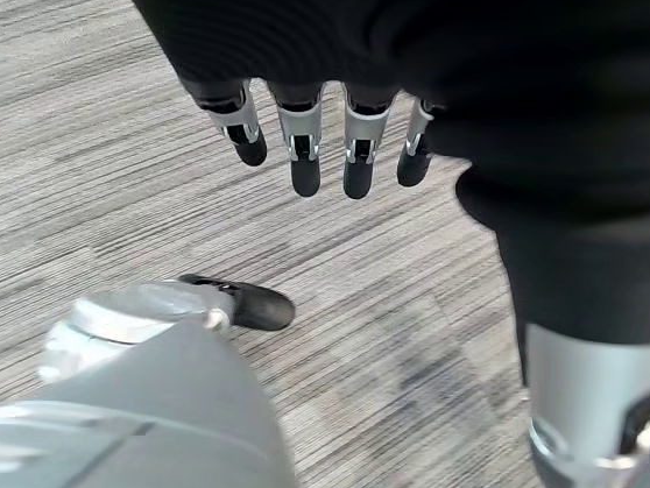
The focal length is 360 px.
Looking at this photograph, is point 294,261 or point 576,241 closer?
point 576,241

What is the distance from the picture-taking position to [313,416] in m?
0.50

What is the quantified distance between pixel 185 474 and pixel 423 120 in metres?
0.15

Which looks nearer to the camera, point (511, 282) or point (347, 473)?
point (511, 282)

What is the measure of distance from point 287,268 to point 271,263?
0.02 m

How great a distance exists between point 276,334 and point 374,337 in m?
0.14

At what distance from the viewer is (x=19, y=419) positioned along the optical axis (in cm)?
11.6

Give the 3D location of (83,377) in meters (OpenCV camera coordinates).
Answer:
(-0.100, 0.055, 0.154)

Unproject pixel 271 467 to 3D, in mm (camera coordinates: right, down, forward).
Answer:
(-21, 90, 147)

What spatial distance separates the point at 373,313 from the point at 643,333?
48.6cm

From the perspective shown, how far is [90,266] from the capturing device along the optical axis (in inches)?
18.95

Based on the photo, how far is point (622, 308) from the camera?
6.1cm

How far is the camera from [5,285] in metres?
0.46

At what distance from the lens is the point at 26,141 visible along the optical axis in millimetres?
490

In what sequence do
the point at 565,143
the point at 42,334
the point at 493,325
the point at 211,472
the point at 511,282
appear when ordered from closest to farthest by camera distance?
the point at 565,143
the point at 511,282
the point at 211,472
the point at 42,334
the point at 493,325

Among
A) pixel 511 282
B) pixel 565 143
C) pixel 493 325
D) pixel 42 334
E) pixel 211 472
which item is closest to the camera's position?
pixel 565 143

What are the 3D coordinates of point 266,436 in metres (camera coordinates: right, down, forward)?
(-0.026, 0.086, 0.163)

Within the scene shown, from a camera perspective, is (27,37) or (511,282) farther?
(27,37)

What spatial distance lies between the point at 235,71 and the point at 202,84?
0.067 feet

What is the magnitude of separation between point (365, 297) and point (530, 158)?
0.50 metres

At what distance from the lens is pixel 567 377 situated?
0.07m

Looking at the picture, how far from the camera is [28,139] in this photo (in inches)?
19.30

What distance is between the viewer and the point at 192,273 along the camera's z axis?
50.2 cm
